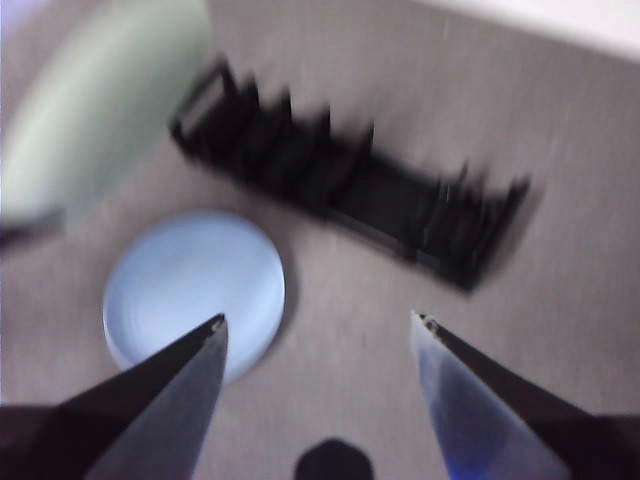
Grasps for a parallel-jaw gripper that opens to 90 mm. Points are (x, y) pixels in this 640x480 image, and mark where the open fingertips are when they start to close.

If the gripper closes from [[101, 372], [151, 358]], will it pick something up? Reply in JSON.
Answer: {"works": false, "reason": "slips"}

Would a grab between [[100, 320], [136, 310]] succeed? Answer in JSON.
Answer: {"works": true}

